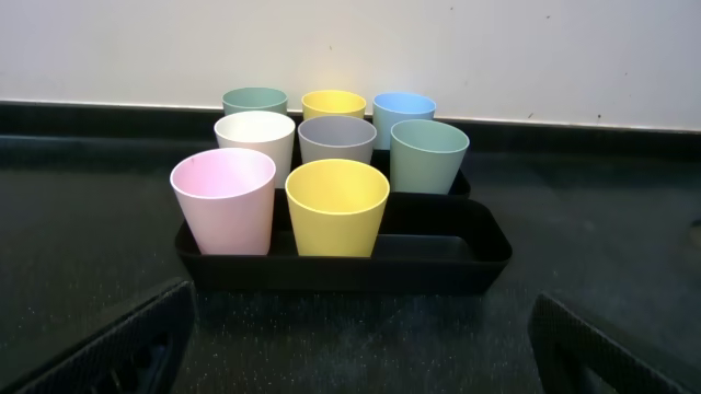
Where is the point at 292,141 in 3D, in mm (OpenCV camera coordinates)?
(-49, -55, 348)

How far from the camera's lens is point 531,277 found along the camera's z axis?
0.31 metres

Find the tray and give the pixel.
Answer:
[482, 257]

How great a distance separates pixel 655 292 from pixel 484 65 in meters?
0.30

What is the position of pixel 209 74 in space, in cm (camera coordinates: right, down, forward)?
(-16.9, -15.7, 45.0)

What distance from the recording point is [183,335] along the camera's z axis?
0.09m

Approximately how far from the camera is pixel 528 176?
0.46 metres

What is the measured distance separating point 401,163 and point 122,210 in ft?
0.94

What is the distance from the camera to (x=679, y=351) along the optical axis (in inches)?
10.05

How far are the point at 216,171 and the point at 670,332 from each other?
371 millimetres

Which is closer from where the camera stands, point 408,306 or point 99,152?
point 408,306

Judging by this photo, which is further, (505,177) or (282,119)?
(505,177)

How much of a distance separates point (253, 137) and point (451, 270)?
23.4 centimetres

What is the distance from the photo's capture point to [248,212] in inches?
9.85

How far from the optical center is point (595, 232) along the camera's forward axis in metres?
0.37

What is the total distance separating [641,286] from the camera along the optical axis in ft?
1.01

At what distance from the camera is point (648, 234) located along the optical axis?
372mm

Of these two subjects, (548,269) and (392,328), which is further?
(548,269)
